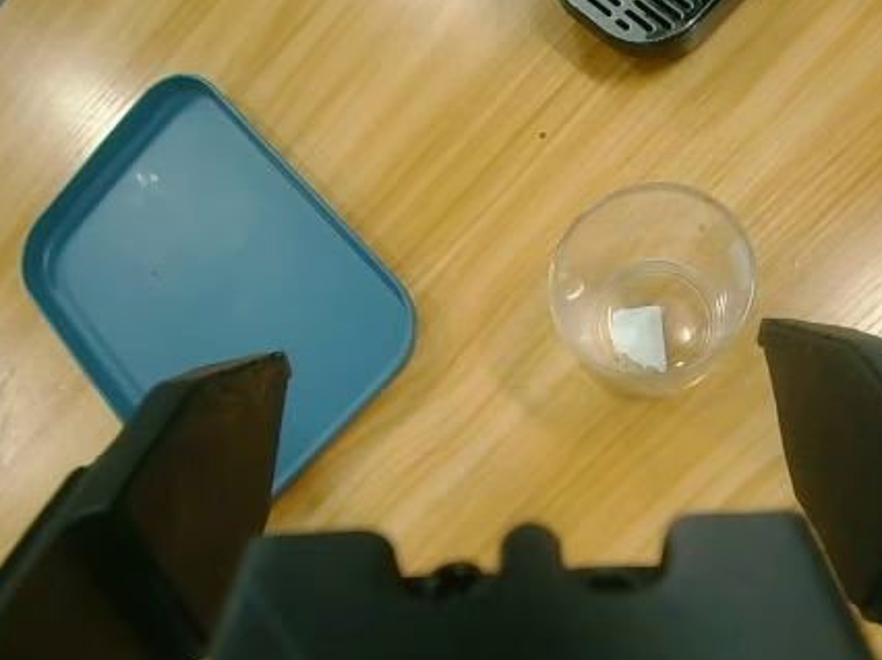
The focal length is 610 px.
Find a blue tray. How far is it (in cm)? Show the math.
Pixel: (185, 253)
Opposite edges: (108, 397), (312, 193)
Span in the image = √((312 − 108)² + (397 − 193)²) = 288 px
Actual span ≈ 17.1 cm
Depth = focal length × actual span ÷ span in the image = 610 × 17.1 ÷ 288 = 36.2 cm
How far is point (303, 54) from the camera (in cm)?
35.7
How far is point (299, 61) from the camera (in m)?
0.358
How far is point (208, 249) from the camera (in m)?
0.359
